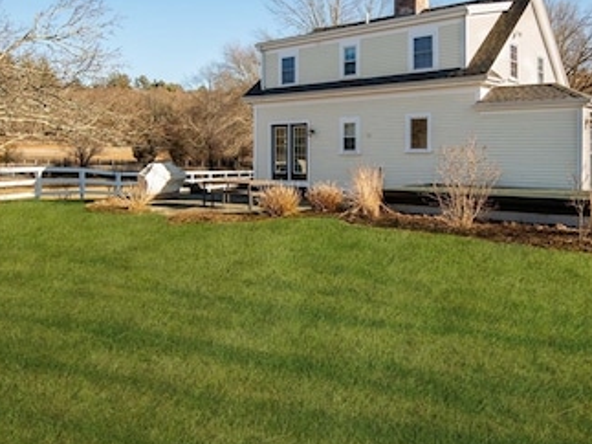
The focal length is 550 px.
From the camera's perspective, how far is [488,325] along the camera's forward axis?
5.16 metres

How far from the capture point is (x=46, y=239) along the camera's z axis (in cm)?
1036

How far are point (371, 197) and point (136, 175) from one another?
9.47 m

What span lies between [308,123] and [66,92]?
7611 mm

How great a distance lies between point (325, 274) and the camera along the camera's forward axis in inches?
279

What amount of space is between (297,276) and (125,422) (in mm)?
3319

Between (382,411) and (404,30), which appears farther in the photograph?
(404,30)

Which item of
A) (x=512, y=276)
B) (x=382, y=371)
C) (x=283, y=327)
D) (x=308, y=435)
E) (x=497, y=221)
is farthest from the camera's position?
(x=497, y=221)

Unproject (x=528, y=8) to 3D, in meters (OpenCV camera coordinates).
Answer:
(7.38, -6.75, 16.08)

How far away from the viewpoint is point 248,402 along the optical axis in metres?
4.15

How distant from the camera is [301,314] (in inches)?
228

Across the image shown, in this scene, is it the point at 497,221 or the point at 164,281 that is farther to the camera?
the point at 497,221

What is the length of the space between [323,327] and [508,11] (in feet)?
45.6

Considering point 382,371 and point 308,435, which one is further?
point 382,371

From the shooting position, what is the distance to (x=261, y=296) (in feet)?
21.1

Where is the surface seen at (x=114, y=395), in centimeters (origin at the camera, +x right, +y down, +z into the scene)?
(-127, 122, 442)

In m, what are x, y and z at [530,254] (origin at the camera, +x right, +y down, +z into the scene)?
(3.29, 0.45, 7.47)

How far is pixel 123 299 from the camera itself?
21.8 feet

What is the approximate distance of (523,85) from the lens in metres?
14.5

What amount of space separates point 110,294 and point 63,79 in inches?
298

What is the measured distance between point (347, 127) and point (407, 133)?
7.33ft

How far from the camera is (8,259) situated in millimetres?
8874

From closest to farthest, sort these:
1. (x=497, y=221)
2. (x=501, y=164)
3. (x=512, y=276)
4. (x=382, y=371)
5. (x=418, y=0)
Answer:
(x=382, y=371)
(x=512, y=276)
(x=497, y=221)
(x=501, y=164)
(x=418, y=0)
